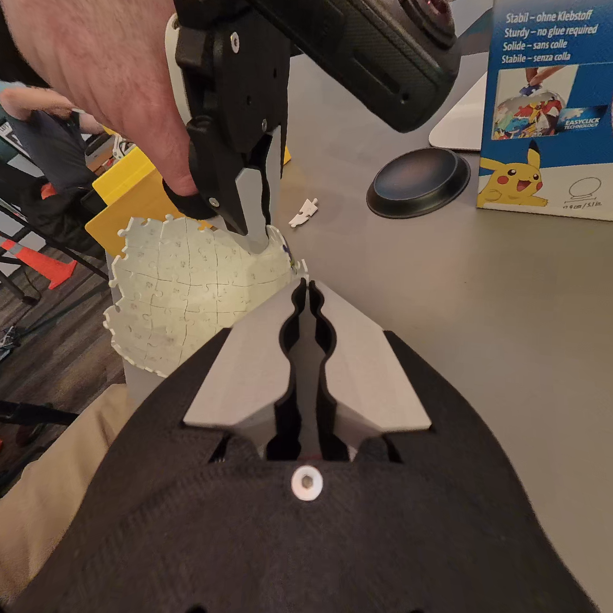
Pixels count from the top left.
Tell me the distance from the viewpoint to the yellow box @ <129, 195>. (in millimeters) about 306 millimeters
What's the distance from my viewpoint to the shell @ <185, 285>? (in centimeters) about 22.5 centimeters
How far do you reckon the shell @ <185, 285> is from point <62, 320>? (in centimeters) about 285.6 centimeters
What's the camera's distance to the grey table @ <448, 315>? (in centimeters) about 17.1 centimeters
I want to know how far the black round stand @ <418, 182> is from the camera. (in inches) about 9.1 inches
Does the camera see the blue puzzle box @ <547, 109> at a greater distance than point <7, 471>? no
